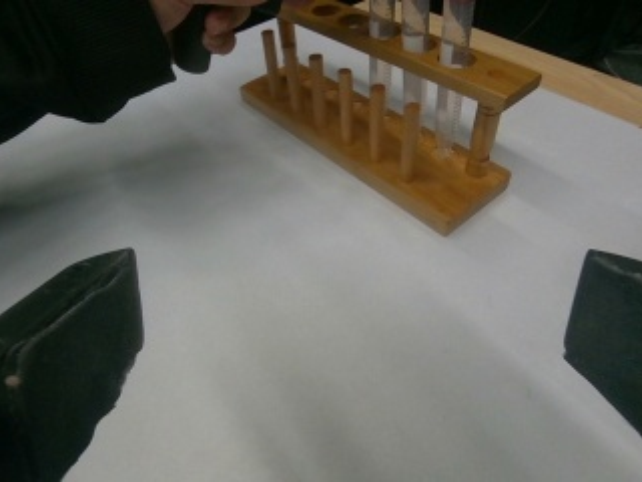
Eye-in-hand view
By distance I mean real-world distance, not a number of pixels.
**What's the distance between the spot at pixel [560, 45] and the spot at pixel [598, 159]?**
1369 mm

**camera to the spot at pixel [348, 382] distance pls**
223 mm

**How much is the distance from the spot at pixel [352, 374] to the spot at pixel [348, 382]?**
5 mm

